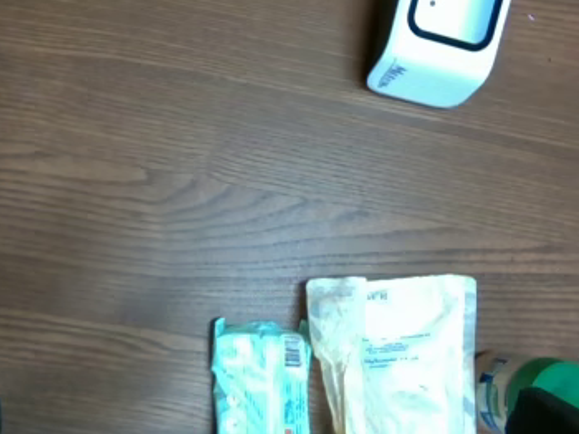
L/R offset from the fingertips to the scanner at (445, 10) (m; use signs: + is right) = 0.15
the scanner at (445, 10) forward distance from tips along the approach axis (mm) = 372
